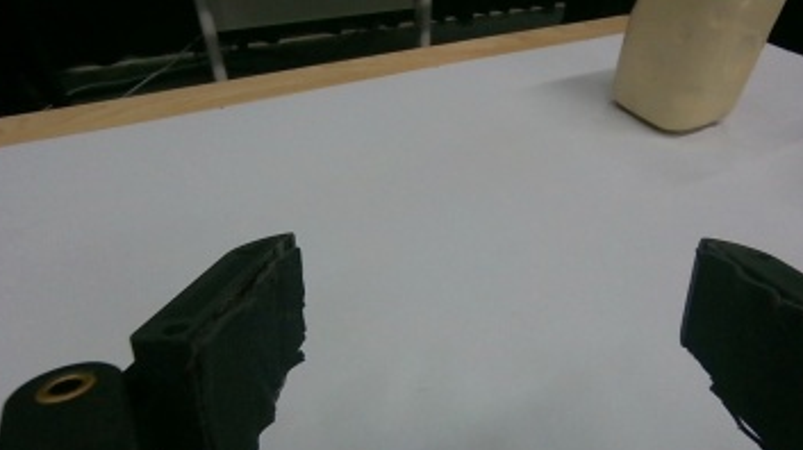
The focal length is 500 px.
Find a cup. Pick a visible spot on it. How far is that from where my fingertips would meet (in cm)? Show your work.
Where the fingertips would meet: at (490, 280), depth ≈ 11.4 cm
Cup: at (701, 46), depth ≈ 34.7 cm
Ahead = object depth − fingertip depth = 34.7 − 11.4 = 23.3 cm
Right of the fingertips ≈ 17.0 cm
Down from the fingertips ≈ -15.0 cm
Distance = √(ahead² + right² + down²) = √(23.3² + 17.0² + (-15.0)²) = 32.5 cm
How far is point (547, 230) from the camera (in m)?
0.299
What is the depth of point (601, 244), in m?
0.293
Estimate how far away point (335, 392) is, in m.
0.210
